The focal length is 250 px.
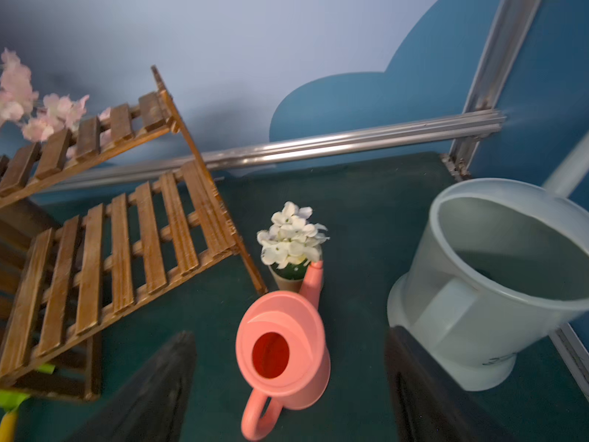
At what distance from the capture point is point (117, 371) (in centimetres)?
38.4

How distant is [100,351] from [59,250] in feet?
0.561

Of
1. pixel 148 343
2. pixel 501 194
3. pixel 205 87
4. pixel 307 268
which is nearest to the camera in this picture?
pixel 501 194

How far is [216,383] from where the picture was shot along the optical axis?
356 mm

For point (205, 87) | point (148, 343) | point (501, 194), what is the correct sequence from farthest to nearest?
point (205, 87)
point (148, 343)
point (501, 194)

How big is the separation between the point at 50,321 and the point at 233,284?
0.244 m

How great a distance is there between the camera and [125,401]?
6.0cm

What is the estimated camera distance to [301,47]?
0.416 m

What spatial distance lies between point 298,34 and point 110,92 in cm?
37.4

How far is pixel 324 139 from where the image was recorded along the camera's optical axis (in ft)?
1.739

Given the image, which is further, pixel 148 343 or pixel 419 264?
pixel 148 343

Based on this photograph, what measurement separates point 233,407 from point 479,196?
14.60 inches

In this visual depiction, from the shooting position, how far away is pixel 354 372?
0.344 meters

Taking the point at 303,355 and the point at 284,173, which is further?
the point at 284,173

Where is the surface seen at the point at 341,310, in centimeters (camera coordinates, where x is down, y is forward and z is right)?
(12.8, 39.4, 7.0)

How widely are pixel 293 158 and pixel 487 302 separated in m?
0.419

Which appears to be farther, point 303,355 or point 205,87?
point 205,87

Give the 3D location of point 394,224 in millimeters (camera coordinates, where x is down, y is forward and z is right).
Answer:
(5, 475, 183)

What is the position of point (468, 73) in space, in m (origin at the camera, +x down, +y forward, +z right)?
(-0.247, 0.460, 0.311)

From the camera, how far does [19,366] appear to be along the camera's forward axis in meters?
0.254

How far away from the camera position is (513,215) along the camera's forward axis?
23.5 centimetres

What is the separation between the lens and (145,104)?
0.305m

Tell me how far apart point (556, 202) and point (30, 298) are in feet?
1.883
